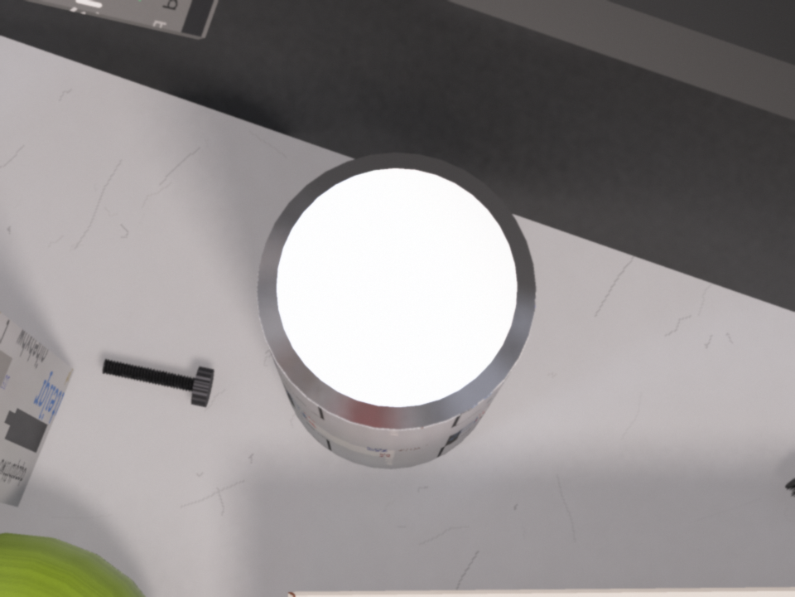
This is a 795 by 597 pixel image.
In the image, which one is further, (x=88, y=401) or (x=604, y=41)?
(x=88, y=401)

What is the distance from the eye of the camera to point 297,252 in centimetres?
41.5

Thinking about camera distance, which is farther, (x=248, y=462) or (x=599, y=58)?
(x=248, y=462)

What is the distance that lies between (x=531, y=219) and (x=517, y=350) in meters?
0.138

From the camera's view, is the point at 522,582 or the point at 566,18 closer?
the point at 566,18

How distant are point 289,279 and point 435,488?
0.141m

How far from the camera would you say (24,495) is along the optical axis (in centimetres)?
54.2

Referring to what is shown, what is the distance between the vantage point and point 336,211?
1.366 ft

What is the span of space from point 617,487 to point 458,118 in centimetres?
12.0

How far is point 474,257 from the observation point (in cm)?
41.6

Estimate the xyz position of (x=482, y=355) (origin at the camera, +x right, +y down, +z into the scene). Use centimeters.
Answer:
(1.6, 1.1, 41.3)

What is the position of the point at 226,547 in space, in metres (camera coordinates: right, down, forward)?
(-0.042, 0.061, 0.541)

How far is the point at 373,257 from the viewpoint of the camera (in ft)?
1.362

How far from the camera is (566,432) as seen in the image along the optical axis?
21.48 inches

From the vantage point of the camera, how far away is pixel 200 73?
1.697 ft

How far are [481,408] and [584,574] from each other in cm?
11.1

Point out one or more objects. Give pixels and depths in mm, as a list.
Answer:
- can (395,306): 414 mm

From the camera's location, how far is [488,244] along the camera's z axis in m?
0.416
